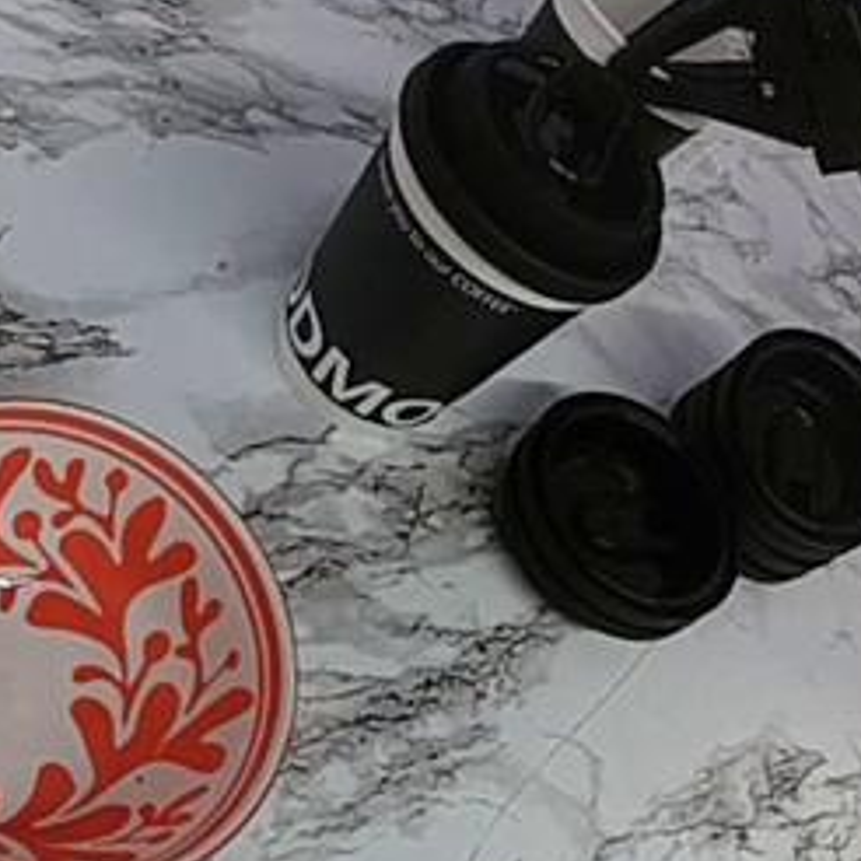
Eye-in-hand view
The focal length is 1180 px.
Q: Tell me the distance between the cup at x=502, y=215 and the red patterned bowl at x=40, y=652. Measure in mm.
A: Around 163 mm, point to point.
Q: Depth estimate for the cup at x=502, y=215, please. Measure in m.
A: Somewhere near 0.302 m.
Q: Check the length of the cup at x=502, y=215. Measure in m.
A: It's about 0.129 m long.
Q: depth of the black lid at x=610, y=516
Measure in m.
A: The camera is 0.420 m from the black lid at x=610, y=516.
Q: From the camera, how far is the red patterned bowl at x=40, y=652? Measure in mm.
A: 280 mm.
